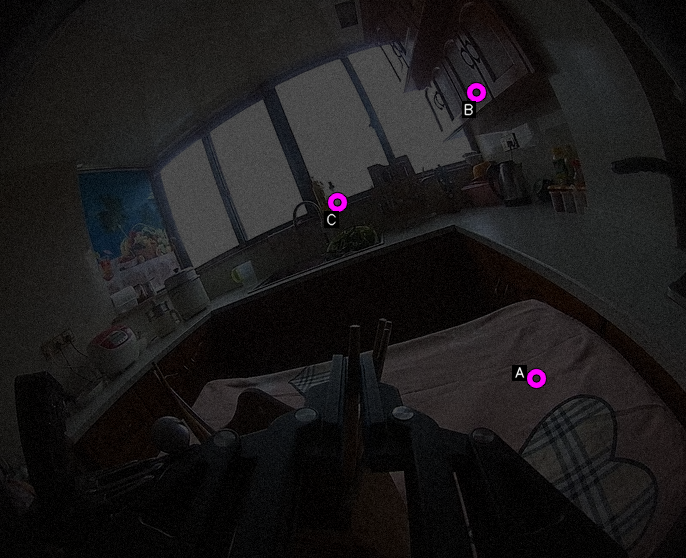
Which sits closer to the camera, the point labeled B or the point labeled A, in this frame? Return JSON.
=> {"result": "point labeled A"}
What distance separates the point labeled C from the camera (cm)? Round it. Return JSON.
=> {"result_cm": 173}
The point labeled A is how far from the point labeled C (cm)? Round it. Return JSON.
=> {"result_cm": 167}
